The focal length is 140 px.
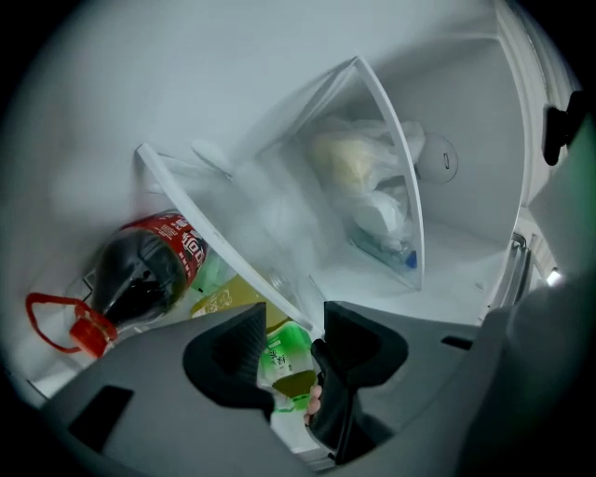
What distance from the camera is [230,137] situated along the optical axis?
13.8 centimetres

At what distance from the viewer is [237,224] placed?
363mm

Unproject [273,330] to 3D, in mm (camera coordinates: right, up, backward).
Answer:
(-54, -205, -271)

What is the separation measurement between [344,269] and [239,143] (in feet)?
1.370

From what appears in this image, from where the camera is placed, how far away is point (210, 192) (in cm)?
30.9

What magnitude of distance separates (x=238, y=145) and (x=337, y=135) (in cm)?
20.0

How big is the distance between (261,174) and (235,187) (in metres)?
0.075

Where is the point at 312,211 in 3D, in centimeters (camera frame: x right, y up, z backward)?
(4.4, 7.4, -42.2)

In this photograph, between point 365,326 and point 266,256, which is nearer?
point 365,326

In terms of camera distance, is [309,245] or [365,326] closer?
[365,326]

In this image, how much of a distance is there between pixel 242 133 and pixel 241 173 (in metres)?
0.194

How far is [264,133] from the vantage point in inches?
7.99

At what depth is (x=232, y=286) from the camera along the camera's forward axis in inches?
7.14

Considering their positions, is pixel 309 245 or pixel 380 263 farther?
pixel 309 245

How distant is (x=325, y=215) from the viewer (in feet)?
1.441

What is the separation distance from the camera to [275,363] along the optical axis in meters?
0.207

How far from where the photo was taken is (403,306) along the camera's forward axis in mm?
249

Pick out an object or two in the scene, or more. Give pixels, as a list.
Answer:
- shelf [234, 252]
- cola bottle [144, 275]
